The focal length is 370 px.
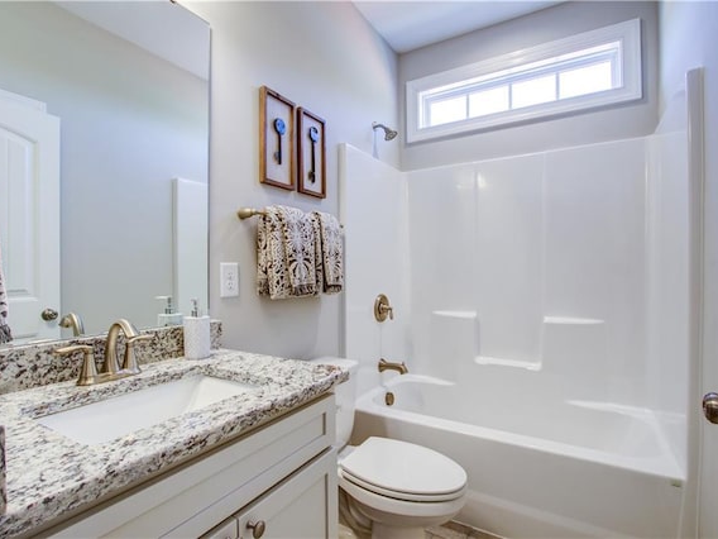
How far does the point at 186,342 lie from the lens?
1135 mm

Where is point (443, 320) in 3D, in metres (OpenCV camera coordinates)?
(0.58, 0.35, 2.53)

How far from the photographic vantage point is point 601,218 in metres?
2.17

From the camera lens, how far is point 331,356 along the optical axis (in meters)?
1.92

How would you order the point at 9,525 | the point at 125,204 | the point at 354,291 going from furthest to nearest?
the point at 354,291, the point at 125,204, the point at 9,525

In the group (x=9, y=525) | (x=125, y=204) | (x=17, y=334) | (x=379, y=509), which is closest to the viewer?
(x=9, y=525)

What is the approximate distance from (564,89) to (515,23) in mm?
545

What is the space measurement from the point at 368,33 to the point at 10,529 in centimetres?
272

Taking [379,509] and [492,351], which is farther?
[492,351]

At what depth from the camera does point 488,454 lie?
5.32 ft

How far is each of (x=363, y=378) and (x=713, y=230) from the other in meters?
1.63

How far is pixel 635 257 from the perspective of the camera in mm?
2095

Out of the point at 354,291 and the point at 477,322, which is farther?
the point at 477,322

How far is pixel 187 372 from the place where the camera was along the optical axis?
1.04 m

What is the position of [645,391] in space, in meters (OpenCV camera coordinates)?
(1.56, 0.67, 2.04)

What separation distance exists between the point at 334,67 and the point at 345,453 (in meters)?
1.93

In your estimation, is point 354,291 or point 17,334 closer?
point 17,334

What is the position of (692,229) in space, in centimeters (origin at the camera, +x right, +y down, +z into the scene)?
(121, -14, 136)

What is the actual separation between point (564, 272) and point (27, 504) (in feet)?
8.06

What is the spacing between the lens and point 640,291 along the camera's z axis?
2.08 m

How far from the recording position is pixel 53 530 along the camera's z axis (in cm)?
47

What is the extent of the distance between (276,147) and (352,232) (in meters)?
0.67

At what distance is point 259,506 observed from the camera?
761mm
